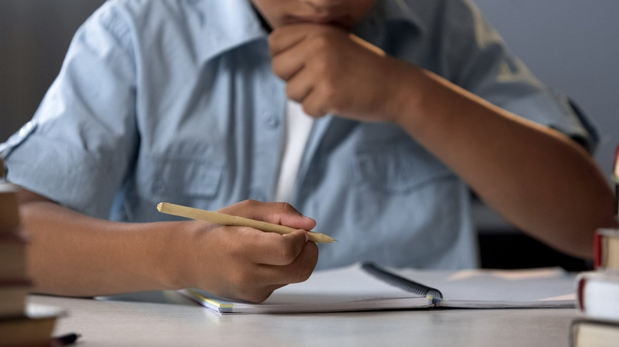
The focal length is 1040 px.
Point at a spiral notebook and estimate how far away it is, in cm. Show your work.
Location: (405, 290)
Endpoints: (183, 293), (572, 284)
Apparent span = sqrt((572 - 183)**2 + (293 - 284)**2) = 389 px
True span ~ 33.9 cm
Depth = focal length * true span / apparent span = 1040 * 33.9 / 389 = 90.6 cm
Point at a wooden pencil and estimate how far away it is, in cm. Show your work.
Location: (234, 221)
Endpoints: (157, 206), (336, 241)
Apparent span = sqrt((336 - 157)**2 + (241 - 206)**2) = 182 px
True span ~ 13.3 cm
Depth = focal length * true span / apparent span = 1040 * 13.3 / 182 = 76.0 cm
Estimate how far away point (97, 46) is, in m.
1.17
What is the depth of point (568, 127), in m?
1.23
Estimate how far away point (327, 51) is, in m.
1.09
